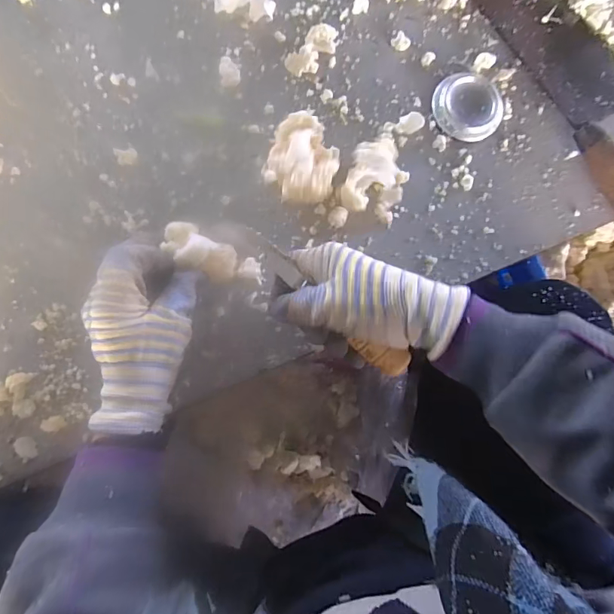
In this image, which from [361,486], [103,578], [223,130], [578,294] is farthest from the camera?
[361,486]

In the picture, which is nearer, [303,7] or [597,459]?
[597,459]

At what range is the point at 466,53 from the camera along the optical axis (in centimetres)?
40.5

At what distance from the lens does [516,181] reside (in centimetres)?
40.0

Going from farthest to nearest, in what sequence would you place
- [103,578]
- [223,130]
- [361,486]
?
[361,486]
[223,130]
[103,578]

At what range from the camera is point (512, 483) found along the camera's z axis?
0.38 m

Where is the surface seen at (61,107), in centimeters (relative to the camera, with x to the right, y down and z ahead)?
(-20.5, -16.6, 35.7)

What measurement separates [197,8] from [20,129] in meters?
0.18

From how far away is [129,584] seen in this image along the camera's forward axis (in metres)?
0.25

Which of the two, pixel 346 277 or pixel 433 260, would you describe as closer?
pixel 346 277

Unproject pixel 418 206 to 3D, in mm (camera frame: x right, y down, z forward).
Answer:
(97, -88, 388)

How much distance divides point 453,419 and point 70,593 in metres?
0.32

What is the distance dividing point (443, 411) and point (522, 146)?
9.95 inches

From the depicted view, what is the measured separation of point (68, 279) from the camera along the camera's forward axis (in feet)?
1.13

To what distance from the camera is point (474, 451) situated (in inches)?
15.67

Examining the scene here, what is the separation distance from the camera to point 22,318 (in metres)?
0.34

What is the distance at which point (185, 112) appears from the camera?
370 mm

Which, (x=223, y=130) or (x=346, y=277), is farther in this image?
(x=223, y=130)

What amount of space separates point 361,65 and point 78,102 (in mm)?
247

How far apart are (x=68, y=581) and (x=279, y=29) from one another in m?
0.43

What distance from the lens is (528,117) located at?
1.329 feet

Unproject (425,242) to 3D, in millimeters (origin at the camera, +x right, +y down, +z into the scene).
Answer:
(102, -56, 387)

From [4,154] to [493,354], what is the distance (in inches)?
15.78
